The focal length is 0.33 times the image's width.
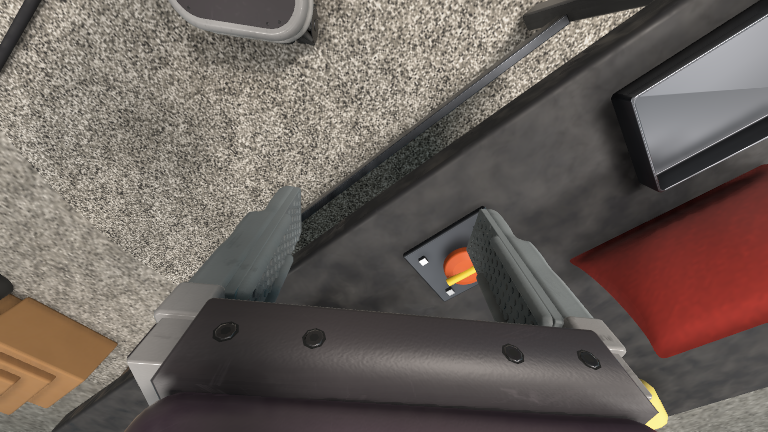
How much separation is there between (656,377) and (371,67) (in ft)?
4.08

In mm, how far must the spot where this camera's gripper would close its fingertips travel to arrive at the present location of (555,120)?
327

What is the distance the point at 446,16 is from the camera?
39.45 inches

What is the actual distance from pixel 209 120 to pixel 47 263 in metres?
1.35

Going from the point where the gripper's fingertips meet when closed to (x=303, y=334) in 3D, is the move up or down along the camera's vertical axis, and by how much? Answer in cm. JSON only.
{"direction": "down", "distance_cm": 2.2}

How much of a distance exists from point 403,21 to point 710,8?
0.90m

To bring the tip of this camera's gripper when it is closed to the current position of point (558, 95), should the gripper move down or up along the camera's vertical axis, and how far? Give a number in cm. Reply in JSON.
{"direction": "up", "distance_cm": 15.2}

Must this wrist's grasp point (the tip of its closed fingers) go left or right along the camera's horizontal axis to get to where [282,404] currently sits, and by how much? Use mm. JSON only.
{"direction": "left", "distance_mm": 20}

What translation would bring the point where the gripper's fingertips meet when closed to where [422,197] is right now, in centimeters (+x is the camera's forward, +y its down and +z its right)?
(25.9, -3.0, 5.4)

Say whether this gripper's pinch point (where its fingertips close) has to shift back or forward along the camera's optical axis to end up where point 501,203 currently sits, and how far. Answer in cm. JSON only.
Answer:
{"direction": "forward", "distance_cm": 26.5}

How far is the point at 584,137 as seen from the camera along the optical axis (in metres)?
0.37

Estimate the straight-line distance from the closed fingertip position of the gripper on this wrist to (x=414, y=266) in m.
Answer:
0.32

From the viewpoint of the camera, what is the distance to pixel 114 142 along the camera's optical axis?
1212 millimetres

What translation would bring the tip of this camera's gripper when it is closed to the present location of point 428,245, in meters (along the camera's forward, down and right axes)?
(0.287, 0.044, 0.068)

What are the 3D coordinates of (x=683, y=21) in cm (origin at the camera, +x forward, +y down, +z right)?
(31.0, -21.7, 33.4)

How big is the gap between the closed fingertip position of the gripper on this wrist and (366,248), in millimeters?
309

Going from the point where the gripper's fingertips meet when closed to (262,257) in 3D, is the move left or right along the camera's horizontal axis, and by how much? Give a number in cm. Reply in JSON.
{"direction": "left", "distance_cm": 4.4}

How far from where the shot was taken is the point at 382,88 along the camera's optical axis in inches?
43.91

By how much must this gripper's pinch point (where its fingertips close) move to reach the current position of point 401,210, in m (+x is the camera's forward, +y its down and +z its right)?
(0.269, -0.011, 0.024)

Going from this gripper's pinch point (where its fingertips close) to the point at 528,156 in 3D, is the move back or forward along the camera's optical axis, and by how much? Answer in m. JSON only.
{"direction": "forward", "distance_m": 0.230}
